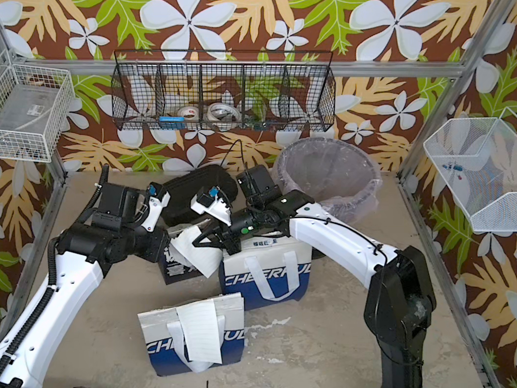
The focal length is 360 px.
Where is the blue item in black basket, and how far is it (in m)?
(166, 122), 0.910 m
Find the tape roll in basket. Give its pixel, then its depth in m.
(224, 115), 0.992 m
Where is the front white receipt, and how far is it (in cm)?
(199, 321), 67.8 cm
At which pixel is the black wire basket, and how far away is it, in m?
(161, 89), 0.981 m
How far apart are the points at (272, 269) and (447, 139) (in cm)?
70.5
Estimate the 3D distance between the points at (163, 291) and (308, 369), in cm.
40.5
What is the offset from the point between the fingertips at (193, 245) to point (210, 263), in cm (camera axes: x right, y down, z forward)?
4.0, 4.3, 1.5
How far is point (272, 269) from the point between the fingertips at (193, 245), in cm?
18.3
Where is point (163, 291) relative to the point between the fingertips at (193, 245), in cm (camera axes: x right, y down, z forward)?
-8.8, 13.6, 15.0
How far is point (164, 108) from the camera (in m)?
1.011
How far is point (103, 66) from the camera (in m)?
0.938
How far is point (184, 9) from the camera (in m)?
0.853
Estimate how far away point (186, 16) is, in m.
0.866
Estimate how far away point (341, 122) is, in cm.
111.2
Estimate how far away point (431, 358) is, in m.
0.855
